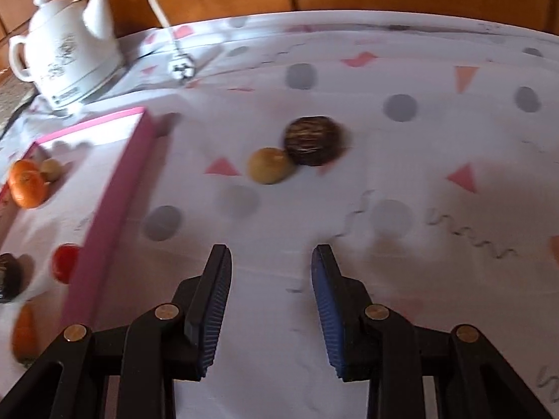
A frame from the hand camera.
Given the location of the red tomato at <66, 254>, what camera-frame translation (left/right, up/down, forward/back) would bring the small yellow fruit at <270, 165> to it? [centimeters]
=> 14.1 centimetres to the left, 6.1 centimetres down, 3.6 centimetres back
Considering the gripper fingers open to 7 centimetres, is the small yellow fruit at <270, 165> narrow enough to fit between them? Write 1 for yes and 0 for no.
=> 1
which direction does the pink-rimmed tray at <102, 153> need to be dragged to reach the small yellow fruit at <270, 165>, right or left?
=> Right
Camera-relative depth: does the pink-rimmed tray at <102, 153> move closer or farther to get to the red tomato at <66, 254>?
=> Closer
